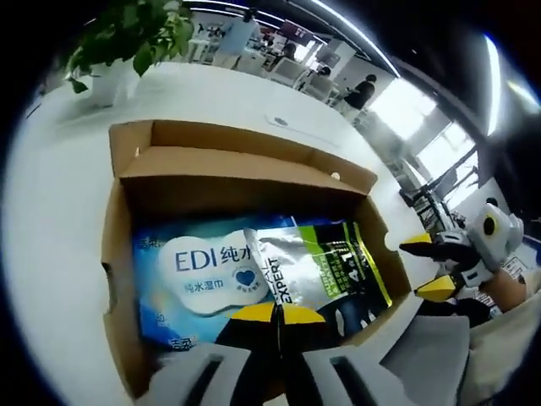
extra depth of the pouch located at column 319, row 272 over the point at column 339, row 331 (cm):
3.3
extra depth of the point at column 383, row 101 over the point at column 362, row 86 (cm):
113.4
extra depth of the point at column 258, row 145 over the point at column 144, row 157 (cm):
14.3
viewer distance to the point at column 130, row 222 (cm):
11.0
